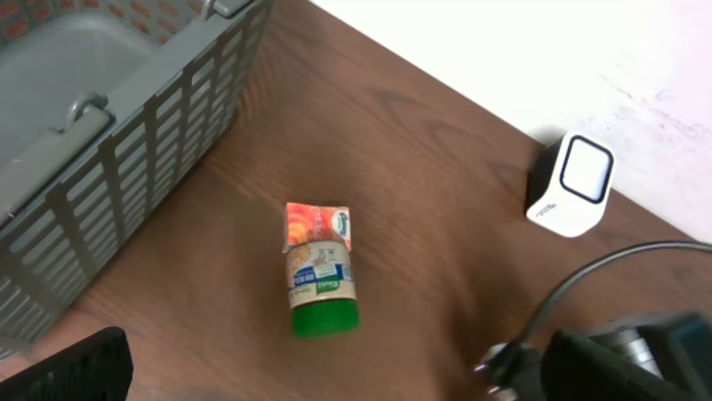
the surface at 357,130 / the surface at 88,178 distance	15.9 inches.
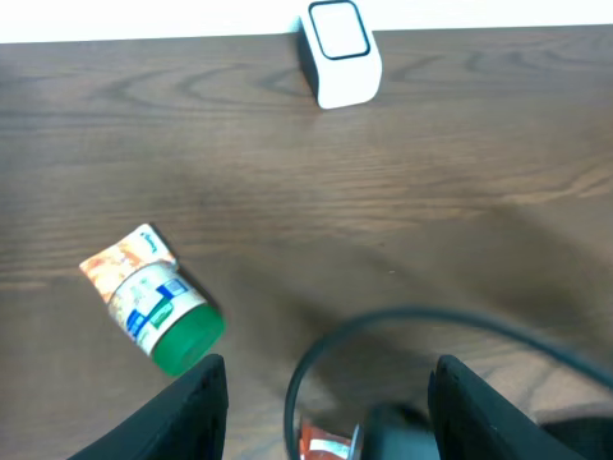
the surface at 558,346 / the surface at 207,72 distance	22.1 inches.
